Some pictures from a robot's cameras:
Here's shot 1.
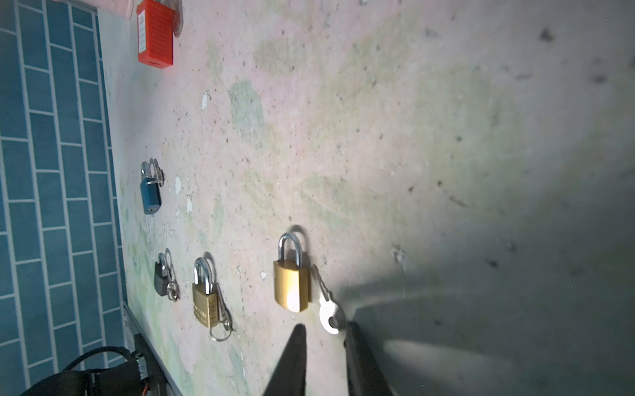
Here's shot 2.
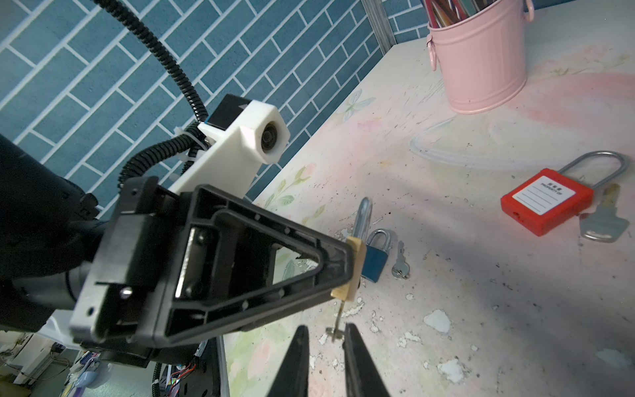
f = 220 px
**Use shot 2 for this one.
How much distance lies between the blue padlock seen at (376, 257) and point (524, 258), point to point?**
5.2 inches

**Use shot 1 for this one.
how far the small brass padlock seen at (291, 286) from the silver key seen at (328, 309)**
0.8 inches

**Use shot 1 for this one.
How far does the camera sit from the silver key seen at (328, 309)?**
4.1 inches

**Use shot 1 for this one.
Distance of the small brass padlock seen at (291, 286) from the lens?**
4.2 inches

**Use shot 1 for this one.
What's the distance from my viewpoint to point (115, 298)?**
23.7 inches

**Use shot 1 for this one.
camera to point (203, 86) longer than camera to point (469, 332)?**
yes

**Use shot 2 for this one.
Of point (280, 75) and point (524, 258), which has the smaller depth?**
point (524, 258)

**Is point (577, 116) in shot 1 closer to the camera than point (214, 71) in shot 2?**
yes

